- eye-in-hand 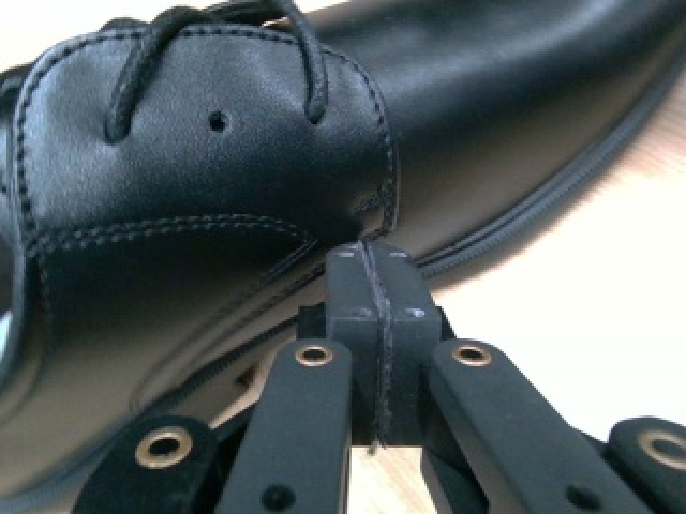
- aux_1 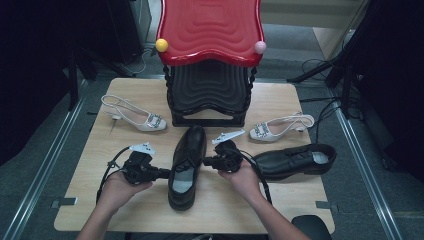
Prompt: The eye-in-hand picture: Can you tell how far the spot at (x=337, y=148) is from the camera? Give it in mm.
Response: I'd estimate 102mm.

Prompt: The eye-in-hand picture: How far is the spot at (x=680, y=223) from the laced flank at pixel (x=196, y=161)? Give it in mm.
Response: That's roughly 137mm.

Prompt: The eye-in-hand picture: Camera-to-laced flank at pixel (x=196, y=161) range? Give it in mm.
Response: About 100mm from the camera.

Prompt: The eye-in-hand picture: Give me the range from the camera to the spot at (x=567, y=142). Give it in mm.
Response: About 139mm from the camera.

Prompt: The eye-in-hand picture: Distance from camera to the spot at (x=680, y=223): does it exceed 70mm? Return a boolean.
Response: true

